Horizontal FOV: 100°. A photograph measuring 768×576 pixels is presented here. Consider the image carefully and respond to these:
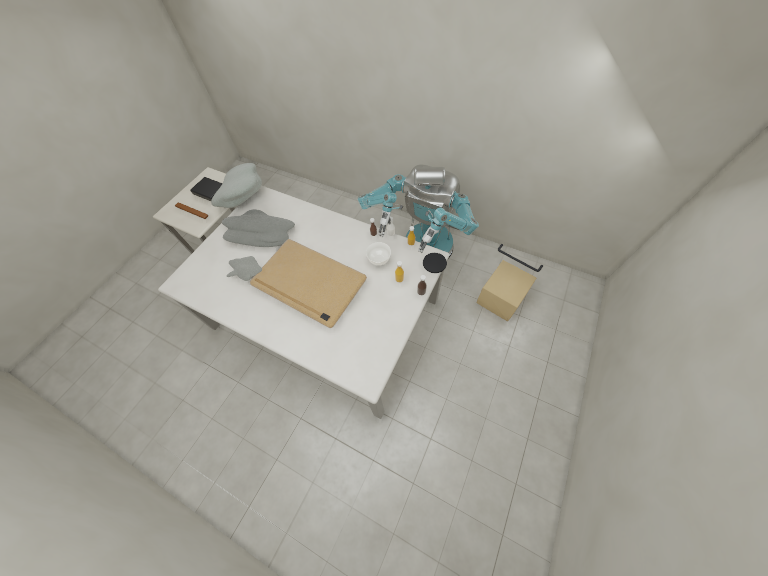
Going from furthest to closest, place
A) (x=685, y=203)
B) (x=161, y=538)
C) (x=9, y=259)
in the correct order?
(x=9, y=259) > (x=685, y=203) > (x=161, y=538)

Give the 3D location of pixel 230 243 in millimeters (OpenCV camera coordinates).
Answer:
(-1200, -348, 2500)

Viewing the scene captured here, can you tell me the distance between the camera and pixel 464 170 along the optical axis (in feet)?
9.056

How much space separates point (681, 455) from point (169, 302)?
3813 millimetres

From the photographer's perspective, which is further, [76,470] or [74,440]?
[74,440]

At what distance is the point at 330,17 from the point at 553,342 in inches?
119.25

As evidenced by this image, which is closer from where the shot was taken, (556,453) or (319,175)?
(556,453)

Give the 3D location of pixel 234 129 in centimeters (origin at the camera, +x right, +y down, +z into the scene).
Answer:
(-176.5, -187.1, 377.4)

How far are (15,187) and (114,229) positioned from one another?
76.1 cm

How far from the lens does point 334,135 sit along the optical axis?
312.6cm

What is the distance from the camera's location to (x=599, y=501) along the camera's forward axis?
1.780m

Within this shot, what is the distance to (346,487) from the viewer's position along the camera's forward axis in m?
2.260

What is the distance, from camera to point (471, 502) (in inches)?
85.96

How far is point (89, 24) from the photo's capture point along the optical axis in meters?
2.448

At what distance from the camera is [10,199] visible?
241.6cm

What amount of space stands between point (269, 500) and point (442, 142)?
3010 mm

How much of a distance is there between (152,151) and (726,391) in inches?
177.66

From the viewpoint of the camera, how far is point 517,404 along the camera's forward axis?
97.89 inches

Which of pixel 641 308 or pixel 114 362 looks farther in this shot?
pixel 114 362

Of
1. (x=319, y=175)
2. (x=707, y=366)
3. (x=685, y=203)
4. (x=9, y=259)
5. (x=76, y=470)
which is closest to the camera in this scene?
(x=707, y=366)

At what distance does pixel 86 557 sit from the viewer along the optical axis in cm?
131.9

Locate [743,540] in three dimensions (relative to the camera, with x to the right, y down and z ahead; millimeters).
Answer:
(1136, 798, 1010)

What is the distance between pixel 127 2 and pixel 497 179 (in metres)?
3.350
